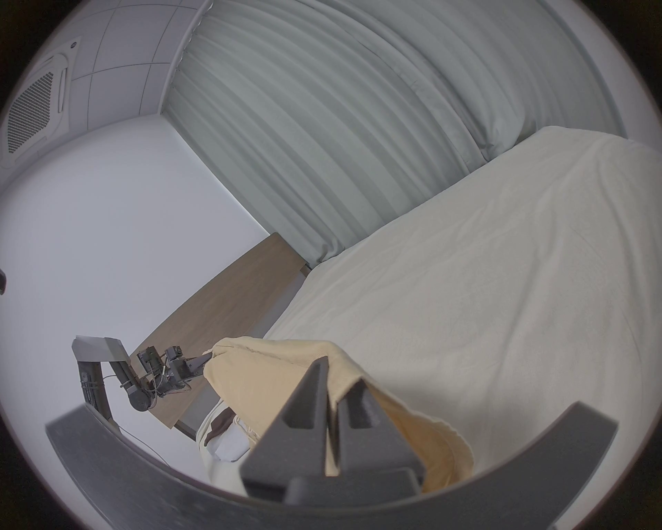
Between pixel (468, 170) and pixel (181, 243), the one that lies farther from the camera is pixel (181, 243).
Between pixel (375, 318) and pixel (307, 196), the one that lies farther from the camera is pixel (307, 196).
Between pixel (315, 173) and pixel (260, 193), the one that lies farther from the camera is pixel (260, 193).
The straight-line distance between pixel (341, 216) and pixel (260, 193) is 26.9 in.
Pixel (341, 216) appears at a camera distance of 49.9 in.
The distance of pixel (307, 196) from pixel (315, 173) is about 7.0 in.
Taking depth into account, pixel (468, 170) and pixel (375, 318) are 37.7 in apart.
